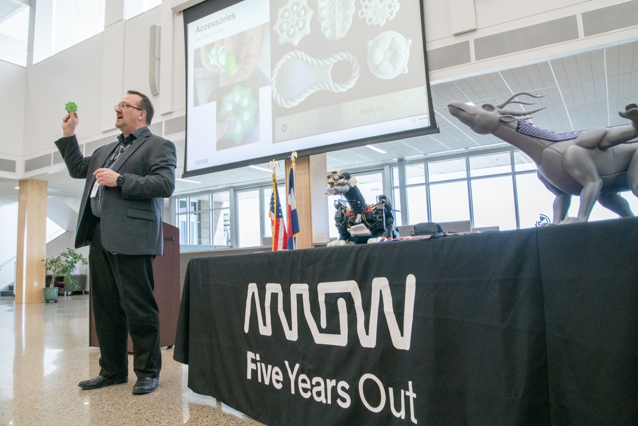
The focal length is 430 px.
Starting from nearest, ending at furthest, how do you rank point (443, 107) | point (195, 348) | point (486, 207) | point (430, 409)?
point (430, 409), point (195, 348), point (443, 107), point (486, 207)

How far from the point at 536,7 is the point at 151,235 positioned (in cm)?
414

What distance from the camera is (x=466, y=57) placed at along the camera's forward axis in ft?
14.4

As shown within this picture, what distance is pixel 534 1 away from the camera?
4122 mm

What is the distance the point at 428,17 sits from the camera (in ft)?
14.9

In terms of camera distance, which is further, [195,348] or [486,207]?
[486,207]

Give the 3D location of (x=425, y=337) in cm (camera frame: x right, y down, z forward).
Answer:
(26, 30, 106)

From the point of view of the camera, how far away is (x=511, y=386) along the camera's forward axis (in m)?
0.92

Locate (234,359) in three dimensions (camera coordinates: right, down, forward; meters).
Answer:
(-0.32, 0.55, 1.61)

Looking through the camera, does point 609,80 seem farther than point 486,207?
No

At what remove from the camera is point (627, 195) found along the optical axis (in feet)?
24.2

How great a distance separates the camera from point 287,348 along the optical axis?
55.4 inches

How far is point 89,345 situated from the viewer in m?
3.28

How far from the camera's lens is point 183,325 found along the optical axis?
1845 mm

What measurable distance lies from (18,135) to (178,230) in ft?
27.8

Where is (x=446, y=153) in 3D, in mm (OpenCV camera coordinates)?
(3212, -1504, 10797)

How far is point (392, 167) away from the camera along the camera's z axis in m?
11.6

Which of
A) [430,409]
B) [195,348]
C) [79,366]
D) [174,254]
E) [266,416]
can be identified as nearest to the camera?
[430,409]

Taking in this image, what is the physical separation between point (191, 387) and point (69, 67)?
28.3ft

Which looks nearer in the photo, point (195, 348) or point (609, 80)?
point (195, 348)

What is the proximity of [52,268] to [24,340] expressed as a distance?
29.0ft

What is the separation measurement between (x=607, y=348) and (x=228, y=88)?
15.0ft

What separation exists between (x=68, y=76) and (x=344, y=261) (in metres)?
9.10
